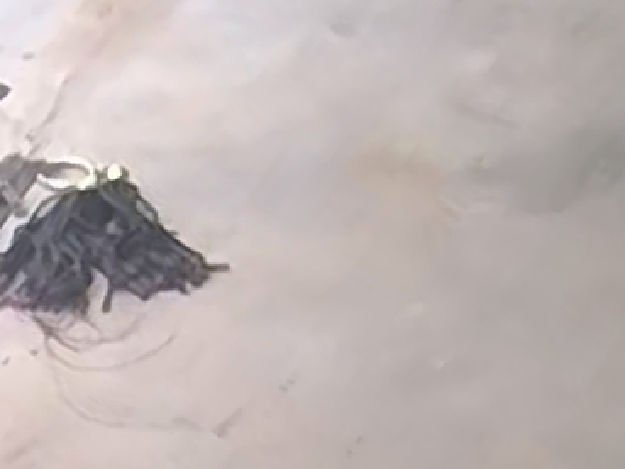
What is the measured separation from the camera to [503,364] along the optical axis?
0.74m

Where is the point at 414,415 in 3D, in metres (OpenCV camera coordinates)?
(0.052, 0.095, 0.712)

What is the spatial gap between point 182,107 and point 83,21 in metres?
0.22

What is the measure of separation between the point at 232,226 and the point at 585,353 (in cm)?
26.4

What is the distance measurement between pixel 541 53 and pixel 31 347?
670 mm

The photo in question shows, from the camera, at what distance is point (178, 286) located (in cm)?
82.1

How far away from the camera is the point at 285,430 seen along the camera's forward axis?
70.0 centimetres

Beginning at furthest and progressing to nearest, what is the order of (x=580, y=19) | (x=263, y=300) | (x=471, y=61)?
(x=580, y=19), (x=471, y=61), (x=263, y=300)

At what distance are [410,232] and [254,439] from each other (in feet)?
0.84

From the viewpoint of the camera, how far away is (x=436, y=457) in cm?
68.3

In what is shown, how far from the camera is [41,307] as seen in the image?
79.0 centimetres

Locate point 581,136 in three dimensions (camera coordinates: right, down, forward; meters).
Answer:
(0.196, -0.072, 1.007)

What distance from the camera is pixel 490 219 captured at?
0.91 meters

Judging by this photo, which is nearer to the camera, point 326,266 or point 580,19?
point 326,266

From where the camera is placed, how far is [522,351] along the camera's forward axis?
2.493 ft

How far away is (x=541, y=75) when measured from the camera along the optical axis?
123.6 centimetres

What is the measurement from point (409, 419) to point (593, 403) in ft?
0.31

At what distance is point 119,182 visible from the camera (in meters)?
0.91

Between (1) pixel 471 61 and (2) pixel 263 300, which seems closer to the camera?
(2) pixel 263 300

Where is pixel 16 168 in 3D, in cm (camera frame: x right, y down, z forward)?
(-21.0, -4.7, 93.0)

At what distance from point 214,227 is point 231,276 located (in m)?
0.07

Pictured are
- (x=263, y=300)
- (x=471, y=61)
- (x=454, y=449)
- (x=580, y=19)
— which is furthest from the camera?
(x=580, y=19)
